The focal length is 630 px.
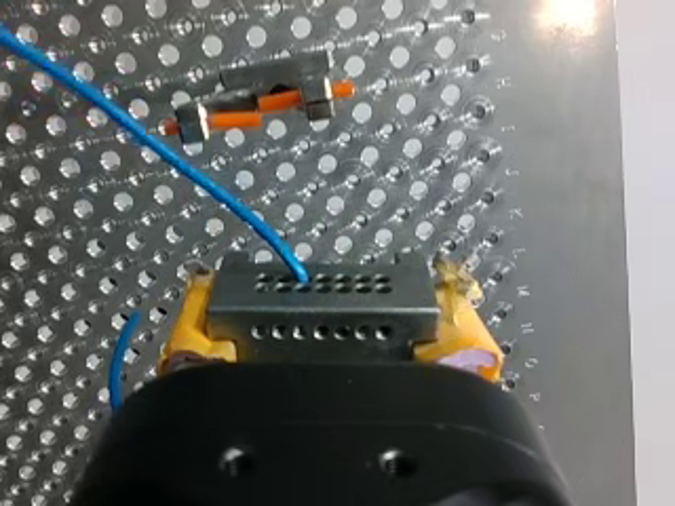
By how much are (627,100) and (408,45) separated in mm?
117

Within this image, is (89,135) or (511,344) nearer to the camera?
(89,135)

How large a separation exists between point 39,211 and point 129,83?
0.086 metres

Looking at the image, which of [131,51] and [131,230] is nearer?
[131,51]

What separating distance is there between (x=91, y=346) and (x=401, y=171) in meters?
0.198

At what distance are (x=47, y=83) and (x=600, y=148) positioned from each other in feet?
0.902

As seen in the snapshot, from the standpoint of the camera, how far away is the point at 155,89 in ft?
1.033

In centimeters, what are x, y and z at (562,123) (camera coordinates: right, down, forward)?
(11.0, -6.3, 31.6)

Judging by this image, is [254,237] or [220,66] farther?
[254,237]

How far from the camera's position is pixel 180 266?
0.341m

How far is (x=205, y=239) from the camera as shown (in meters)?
0.336

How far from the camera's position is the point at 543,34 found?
30.5cm

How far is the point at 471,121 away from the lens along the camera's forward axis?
0.316m

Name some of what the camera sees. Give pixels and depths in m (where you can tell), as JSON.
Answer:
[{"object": "blue cable", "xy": [138, 135]}, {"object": "table", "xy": [3, 317], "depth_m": 0.350}, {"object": "connector", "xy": [321, 306]}]

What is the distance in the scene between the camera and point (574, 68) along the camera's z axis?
1.014 feet

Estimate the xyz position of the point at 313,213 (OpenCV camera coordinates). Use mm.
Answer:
(-13, -20, 331)

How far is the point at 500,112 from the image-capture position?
1.034 ft

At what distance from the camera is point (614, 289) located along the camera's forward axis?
1.125 feet
